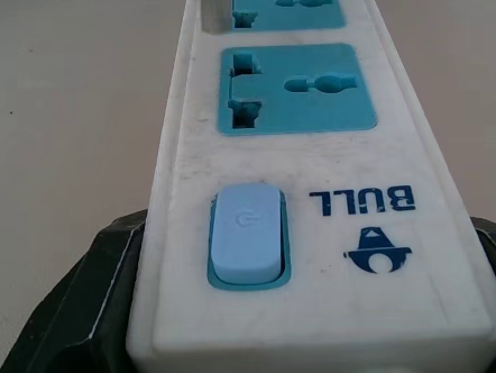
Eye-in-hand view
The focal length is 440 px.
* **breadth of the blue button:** 1.0 cm.
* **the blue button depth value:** 6.5 cm.
